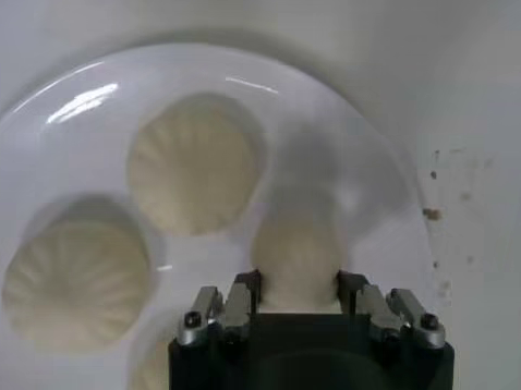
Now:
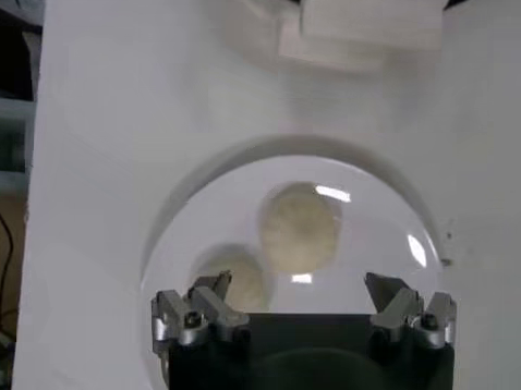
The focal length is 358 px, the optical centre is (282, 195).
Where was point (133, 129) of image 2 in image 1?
out of view
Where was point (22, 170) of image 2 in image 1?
out of view
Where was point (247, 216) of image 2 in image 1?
[112, 151]
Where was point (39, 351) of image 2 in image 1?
out of view
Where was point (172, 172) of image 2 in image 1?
[2, 91]
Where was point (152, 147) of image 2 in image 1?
out of view
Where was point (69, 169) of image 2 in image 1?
out of view
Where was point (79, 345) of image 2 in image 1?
out of view
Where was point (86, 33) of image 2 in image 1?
out of view
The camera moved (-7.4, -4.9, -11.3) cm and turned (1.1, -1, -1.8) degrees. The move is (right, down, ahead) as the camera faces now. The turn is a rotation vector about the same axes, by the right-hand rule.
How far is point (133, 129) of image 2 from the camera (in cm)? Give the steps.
Same point in image 1: out of view, so can't triangulate
Depth by eye ≈ 35.5 cm
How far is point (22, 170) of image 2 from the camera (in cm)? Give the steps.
Same point in image 1: out of view, so can't triangulate
Depth by eye ≈ 83.0 cm
